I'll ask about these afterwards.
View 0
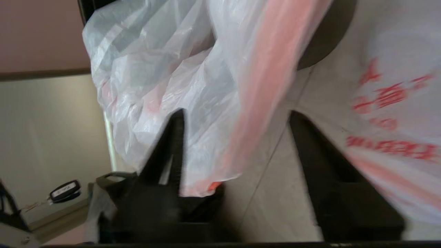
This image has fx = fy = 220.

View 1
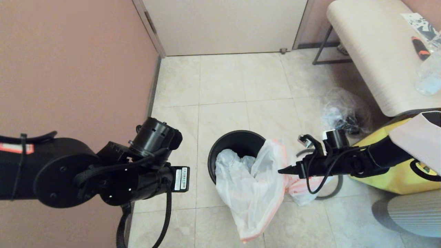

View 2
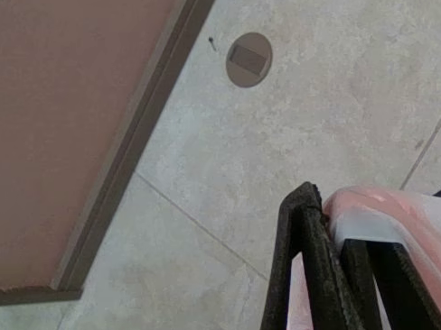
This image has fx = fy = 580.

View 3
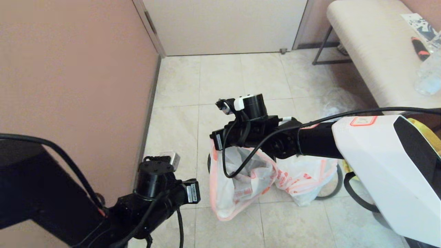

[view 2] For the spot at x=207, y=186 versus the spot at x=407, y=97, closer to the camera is the spot at x=407, y=97.
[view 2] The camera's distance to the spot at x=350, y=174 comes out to 54 centimetres.
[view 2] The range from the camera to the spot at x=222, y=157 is 64 centimetres.
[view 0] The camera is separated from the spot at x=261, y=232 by 53 centimetres.
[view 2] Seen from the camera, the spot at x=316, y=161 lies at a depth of 57 centimetres.
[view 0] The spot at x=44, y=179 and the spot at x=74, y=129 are 29 centimetres apart.
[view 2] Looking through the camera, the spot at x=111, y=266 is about 73 centimetres away.
